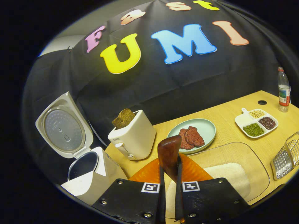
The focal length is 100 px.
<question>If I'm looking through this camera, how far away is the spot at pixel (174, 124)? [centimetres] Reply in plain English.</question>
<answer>Depth: 56.5 cm.</answer>
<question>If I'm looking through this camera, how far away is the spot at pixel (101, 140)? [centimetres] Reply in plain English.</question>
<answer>Depth: 93.7 cm.</answer>
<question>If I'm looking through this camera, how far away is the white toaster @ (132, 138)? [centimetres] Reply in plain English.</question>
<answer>Depth: 36.0 cm.</answer>
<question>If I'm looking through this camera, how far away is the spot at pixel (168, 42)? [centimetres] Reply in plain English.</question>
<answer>Depth: 46.8 cm.</answer>
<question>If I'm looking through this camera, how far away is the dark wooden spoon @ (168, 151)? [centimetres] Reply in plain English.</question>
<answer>Depth: 9.2 cm.</answer>
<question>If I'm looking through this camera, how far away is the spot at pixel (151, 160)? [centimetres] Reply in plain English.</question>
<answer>Depth: 37.0 cm.</answer>
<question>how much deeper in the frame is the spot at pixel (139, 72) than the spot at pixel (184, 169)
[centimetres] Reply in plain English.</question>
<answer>50.6 cm farther.</answer>
